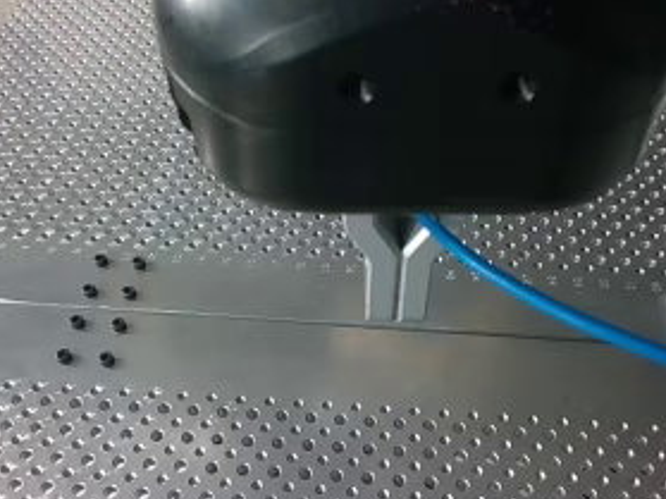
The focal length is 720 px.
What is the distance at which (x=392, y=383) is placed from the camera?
506 mm

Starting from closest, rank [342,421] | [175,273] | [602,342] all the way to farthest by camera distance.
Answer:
[342,421] < [602,342] < [175,273]

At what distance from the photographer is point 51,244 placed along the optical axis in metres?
0.590

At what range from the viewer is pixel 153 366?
20.24 inches

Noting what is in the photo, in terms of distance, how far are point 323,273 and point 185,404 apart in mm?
150

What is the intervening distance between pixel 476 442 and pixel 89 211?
0.367 meters

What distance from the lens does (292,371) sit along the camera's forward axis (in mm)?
512

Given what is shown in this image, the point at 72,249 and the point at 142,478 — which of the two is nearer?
the point at 142,478

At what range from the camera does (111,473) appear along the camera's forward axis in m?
0.460

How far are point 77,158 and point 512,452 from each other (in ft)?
1.474

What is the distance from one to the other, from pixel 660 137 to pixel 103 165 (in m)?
0.518

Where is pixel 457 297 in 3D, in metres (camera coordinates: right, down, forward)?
(0.096, 0.037, 0.558)

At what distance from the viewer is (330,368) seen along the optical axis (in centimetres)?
51.4

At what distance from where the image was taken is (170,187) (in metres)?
0.636

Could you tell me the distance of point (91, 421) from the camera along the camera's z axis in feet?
1.590

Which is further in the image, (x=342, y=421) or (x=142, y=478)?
(x=342, y=421)

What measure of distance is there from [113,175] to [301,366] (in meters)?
0.262

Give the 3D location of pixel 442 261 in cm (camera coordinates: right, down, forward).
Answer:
(8.9, 1.0, 58.5)

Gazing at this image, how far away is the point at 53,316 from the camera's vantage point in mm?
542

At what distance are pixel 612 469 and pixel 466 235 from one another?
0.716 feet

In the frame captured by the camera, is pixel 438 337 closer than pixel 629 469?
No

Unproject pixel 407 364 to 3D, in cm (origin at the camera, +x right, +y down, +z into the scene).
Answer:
(5.3, 8.2, 51.7)

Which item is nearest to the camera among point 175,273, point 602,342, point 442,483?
point 442,483
